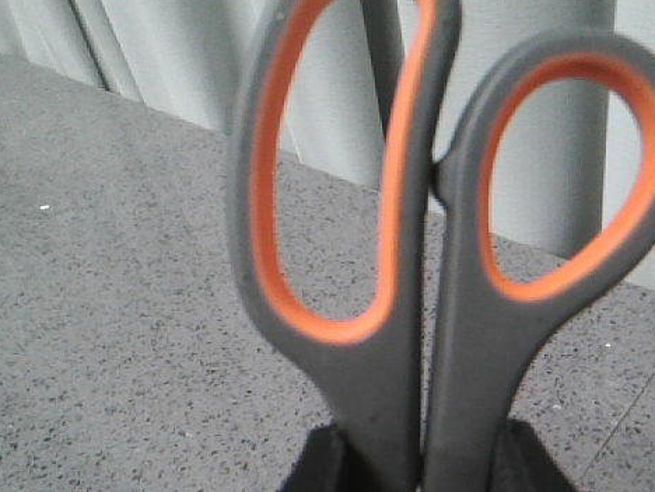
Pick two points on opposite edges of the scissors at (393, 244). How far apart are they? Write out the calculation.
Physical size ≈ 6.3 cm
Opposite edges: (231, 149), (548, 336)
Size in pixels = √((548 - 231)² + (336 - 149)²) = 368 px
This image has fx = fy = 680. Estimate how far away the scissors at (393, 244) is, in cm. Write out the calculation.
Depth = focal length × physical size / size in pixels = 680 × 6.3 / 368 = 11.6 cm
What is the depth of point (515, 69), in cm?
11.5
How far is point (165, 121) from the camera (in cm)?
57.0
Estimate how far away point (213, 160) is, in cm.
51.0
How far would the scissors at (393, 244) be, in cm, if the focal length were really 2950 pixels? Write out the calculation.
Depth = focal length × physical size / size in pixels = 2950 × 6.3 / 368 = 50.5 cm
